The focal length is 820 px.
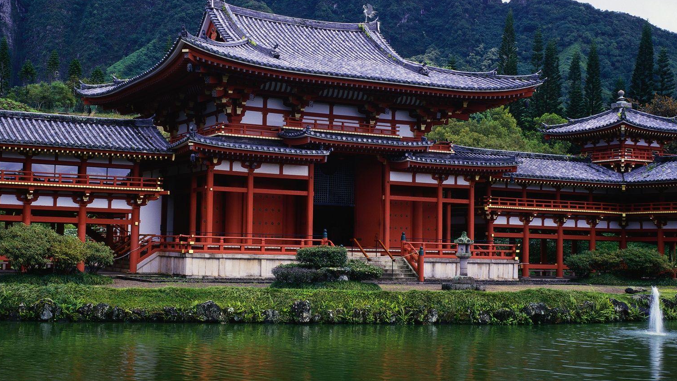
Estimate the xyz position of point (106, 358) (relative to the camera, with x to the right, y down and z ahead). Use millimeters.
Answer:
(-4935, 3565, 17468)

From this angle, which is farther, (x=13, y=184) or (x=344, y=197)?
(x=344, y=197)

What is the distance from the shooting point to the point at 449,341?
74.2 ft

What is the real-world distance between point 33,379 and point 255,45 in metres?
25.4

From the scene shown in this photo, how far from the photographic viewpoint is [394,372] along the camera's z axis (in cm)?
1726

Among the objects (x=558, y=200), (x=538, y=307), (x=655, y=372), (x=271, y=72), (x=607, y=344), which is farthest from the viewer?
(x=558, y=200)

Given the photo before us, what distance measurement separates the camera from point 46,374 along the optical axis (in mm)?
15408

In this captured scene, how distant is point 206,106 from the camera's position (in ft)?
127

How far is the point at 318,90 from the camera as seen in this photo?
38.1m

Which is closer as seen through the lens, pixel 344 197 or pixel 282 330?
pixel 282 330

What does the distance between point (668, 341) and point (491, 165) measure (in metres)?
16.3

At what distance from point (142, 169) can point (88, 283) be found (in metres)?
11.4

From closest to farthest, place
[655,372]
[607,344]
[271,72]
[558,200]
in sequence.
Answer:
[655,372] < [607,344] < [271,72] < [558,200]

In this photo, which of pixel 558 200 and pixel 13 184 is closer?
pixel 13 184

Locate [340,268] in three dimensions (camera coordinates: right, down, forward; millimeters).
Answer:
(53, 2803, 29866)

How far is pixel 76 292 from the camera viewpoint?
24186 mm

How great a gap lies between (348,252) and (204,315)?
1315cm

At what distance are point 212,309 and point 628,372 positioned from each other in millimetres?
12096

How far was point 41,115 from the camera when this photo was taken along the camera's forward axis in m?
35.1

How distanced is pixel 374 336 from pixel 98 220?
15598 mm

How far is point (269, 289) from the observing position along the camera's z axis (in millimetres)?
26551

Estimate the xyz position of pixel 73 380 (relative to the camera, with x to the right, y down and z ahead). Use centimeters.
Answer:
(-487, 349, 1508)

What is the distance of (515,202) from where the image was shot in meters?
43.4
